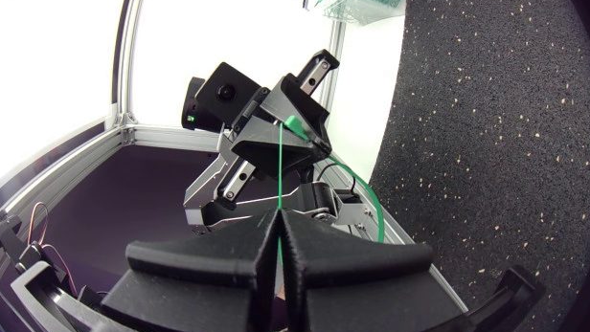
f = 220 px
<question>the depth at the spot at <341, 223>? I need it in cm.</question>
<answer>45.9 centimeters</answer>
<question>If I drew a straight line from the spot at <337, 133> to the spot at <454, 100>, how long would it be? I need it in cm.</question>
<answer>45.1 centimeters</answer>
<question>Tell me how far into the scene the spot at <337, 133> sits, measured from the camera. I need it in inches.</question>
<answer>27.4 inches</answer>
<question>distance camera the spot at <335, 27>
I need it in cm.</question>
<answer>64.3 centimeters</answer>
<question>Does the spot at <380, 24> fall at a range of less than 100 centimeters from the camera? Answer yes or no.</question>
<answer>yes</answer>
